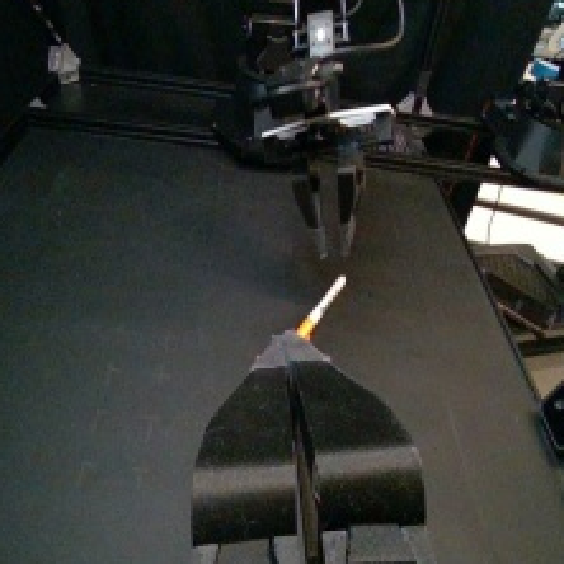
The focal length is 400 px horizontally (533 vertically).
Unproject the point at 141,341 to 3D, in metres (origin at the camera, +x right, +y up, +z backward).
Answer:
(-0.158, -0.050, -0.440)

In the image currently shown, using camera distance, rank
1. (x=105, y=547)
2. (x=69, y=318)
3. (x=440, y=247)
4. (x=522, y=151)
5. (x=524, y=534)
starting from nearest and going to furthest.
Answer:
(x=105, y=547), (x=524, y=534), (x=69, y=318), (x=440, y=247), (x=522, y=151)

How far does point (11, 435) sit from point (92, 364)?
0.086m

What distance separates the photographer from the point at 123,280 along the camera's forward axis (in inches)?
19.37

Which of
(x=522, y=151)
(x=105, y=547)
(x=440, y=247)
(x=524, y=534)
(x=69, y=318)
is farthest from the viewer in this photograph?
(x=522, y=151)

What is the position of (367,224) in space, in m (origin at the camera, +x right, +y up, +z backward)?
(0.134, 0.067, -0.633)

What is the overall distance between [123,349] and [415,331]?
1.152ft

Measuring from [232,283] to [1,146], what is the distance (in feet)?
1.390

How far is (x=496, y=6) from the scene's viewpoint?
0.816m

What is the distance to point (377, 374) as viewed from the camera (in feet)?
1.501

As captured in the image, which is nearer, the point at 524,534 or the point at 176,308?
the point at 524,534

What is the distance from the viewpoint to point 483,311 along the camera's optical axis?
1.797 feet

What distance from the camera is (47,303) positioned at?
17.85 inches

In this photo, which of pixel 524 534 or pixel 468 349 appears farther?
pixel 468 349

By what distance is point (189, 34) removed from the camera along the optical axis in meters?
0.835

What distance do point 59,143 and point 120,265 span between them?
27.5 cm

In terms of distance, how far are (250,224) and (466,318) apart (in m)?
0.316

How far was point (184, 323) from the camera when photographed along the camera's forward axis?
1.520 ft

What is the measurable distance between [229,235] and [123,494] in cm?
30.7

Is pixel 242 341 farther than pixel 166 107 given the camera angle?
No

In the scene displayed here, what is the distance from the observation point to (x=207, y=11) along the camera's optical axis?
2.673 feet

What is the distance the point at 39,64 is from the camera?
743 millimetres

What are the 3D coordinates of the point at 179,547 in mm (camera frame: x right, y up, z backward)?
(-85, -164, -321)
